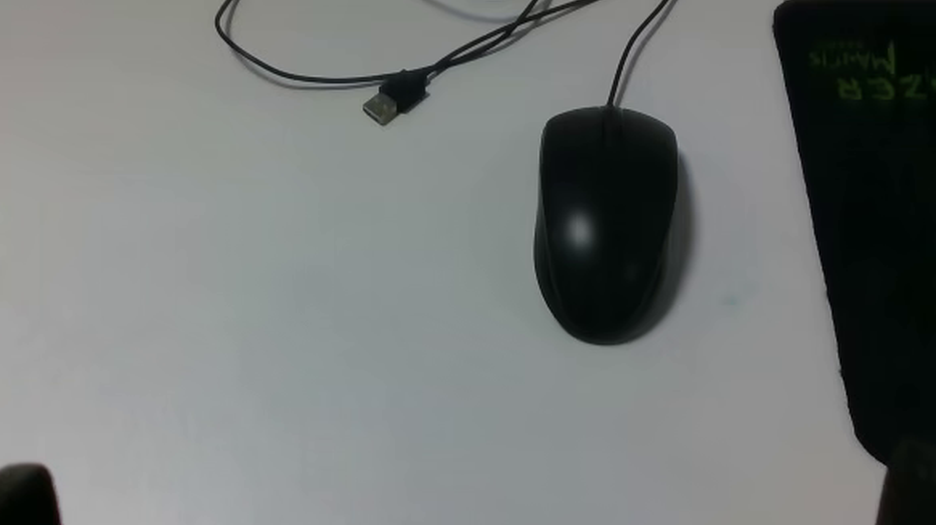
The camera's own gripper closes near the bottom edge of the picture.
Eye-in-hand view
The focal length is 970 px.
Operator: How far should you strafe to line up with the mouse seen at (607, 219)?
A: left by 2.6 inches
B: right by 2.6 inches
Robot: B
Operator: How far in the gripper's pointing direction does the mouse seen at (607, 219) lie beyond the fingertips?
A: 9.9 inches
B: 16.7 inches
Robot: A
